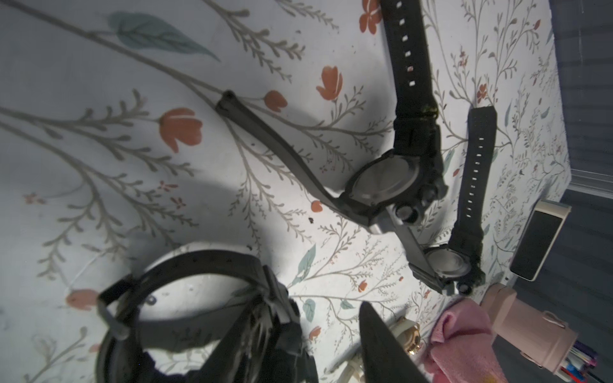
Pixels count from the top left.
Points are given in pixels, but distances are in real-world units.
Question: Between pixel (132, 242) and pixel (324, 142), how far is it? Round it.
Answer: 10 centimeters or so.

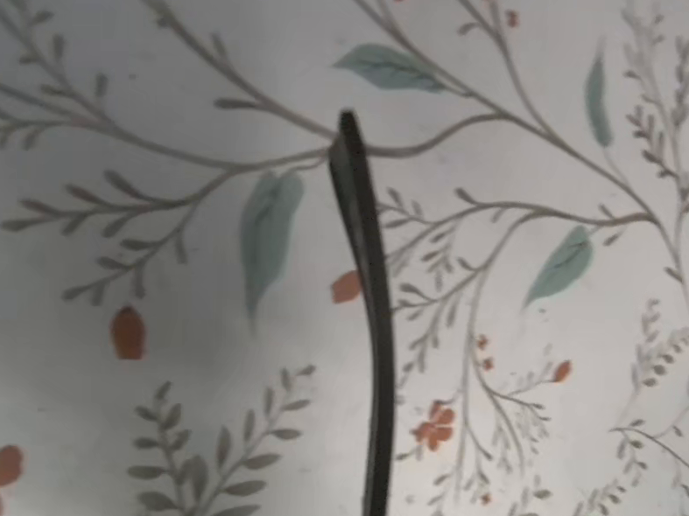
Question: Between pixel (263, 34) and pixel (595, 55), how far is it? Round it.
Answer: 10 centimeters or so.

